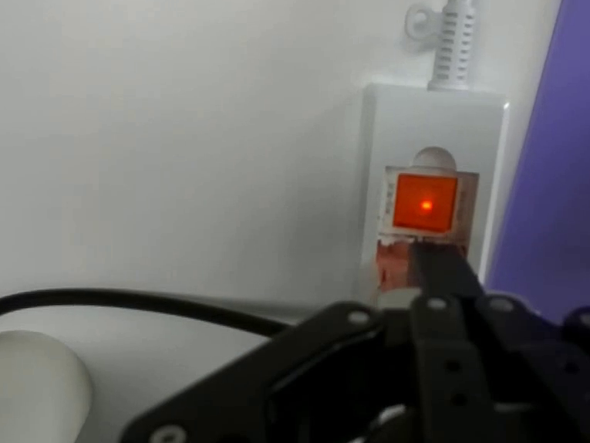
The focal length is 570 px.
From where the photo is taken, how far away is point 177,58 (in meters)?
0.23

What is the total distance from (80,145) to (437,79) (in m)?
0.15

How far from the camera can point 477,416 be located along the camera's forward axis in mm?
83

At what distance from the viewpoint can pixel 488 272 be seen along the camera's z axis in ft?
0.80

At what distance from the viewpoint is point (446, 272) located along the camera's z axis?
5.68 inches

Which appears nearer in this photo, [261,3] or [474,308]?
[474,308]

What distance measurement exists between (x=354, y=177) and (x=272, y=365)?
0.14m

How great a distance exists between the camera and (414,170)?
19.7cm

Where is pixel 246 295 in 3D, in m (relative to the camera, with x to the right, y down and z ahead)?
(-0.021, 0.033, 0.256)

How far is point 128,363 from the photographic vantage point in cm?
27.0

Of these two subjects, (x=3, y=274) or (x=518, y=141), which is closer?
(x=518, y=141)

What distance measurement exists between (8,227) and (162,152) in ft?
0.25

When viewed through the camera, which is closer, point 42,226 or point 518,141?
point 518,141

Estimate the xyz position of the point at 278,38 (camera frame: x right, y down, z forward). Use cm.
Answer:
(-0.6, -7.2, 22.4)

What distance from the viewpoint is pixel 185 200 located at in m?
0.25

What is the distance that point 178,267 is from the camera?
25.5 cm

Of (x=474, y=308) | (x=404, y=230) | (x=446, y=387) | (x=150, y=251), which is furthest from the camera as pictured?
(x=150, y=251)

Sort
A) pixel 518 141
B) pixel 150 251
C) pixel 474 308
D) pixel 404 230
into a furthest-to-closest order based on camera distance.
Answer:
pixel 150 251, pixel 518 141, pixel 404 230, pixel 474 308

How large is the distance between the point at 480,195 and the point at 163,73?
13.4 centimetres

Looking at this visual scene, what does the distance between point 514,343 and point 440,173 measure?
9.7cm

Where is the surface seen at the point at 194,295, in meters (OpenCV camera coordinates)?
(-0.045, 0.033, 0.258)

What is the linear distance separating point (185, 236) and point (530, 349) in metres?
0.17

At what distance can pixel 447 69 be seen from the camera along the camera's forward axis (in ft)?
0.67
